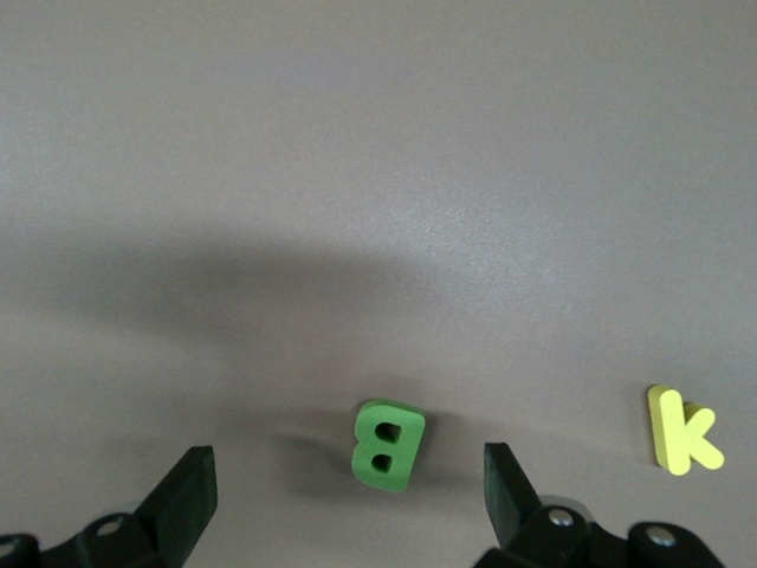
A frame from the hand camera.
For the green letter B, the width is 0.9 inches.
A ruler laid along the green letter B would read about 1.3 inches.
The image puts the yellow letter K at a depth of 6.7 inches.
